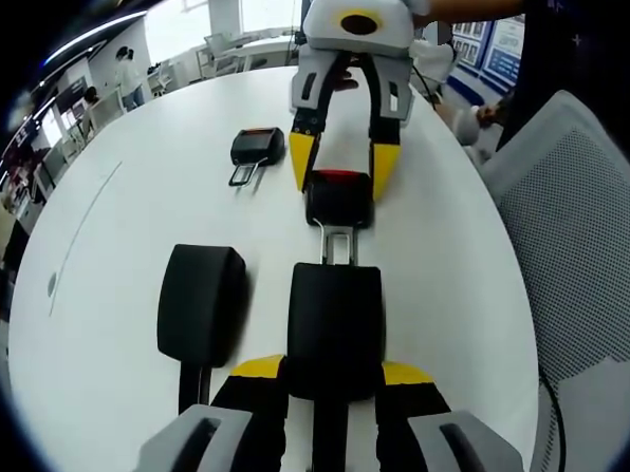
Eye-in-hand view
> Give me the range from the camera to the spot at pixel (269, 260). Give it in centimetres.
~15.9 centimetres
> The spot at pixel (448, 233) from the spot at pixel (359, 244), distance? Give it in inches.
~3.2 inches
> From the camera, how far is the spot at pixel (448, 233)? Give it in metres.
~0.169 metres
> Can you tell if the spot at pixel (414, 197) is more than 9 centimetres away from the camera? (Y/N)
Y
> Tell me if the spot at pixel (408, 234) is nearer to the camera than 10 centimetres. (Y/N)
N
